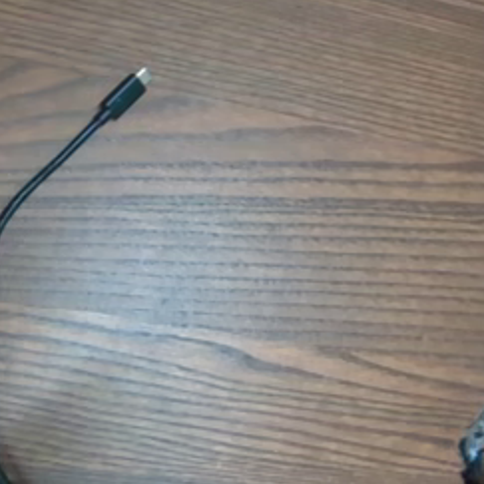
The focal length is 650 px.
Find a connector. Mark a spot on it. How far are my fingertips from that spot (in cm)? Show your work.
Where the fingertips would meet: at (147, 474), depth ≈ 9.5 cm
Connector: at (122, 96), depth ≈ 33.2 cm
Forward = object depth − fingertip depth = 33.2 − 9.5 = 23.7 cm
Right of the fingertips ≈ -1.5 cm
Down from the fingertips ≈ -11.0 cm
Distance = √(forward² + right² + down²) = √(23.7² + (-1.5)² + (-11.0)²) = 26.2 cm
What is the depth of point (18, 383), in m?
0.301
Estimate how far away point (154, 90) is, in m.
0.338
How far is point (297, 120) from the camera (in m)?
0.352
